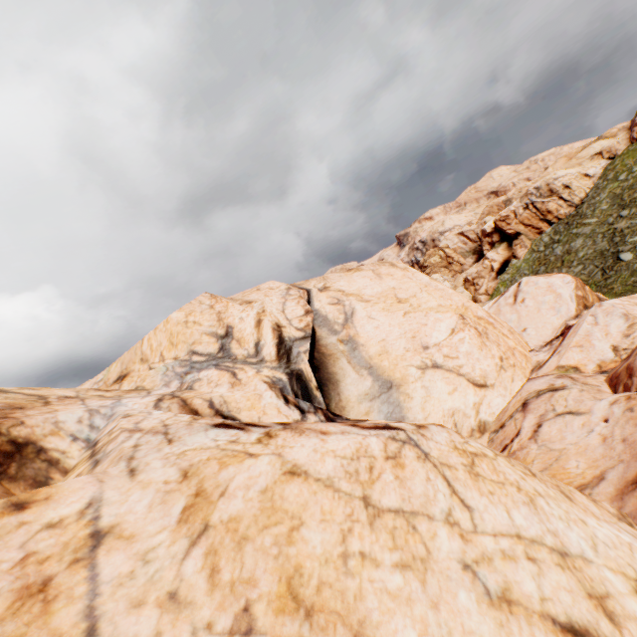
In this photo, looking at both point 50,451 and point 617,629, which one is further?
point 50,451

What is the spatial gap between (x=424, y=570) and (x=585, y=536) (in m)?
2.68

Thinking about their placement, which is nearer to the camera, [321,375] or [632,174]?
[321,375]

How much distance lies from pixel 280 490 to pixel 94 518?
6.31ft

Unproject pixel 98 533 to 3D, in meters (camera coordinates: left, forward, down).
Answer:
(2.13, 3.08, 2.08)

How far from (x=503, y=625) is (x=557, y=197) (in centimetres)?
5132

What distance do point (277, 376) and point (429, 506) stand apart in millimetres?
4822

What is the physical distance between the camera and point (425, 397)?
33.1ft

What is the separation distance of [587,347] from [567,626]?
9124 millimetres

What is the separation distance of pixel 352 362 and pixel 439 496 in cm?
650

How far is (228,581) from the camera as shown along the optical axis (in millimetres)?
2895

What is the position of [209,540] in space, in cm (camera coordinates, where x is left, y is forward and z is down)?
(108, 315, 220)

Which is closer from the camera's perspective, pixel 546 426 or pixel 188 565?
pixel 188 565

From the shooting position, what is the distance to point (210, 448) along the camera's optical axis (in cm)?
449

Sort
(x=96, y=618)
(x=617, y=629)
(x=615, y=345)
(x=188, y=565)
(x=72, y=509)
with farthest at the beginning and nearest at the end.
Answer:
(x=615, y=345) → (x=617, y=629) → (x=72, y=509) → (x=188, y=565) → (x=96, y=618)

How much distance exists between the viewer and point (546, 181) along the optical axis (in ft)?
138

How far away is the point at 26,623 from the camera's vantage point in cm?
233

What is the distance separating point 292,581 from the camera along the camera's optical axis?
306 centimetres

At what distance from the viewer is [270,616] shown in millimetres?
2764

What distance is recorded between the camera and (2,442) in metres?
4.35

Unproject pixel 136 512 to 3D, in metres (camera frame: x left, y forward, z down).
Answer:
(1.92, 3.36, 2.04)

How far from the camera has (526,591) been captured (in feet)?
11.7

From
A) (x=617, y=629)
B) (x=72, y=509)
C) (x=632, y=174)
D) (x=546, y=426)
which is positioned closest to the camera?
(x=72, y=509)
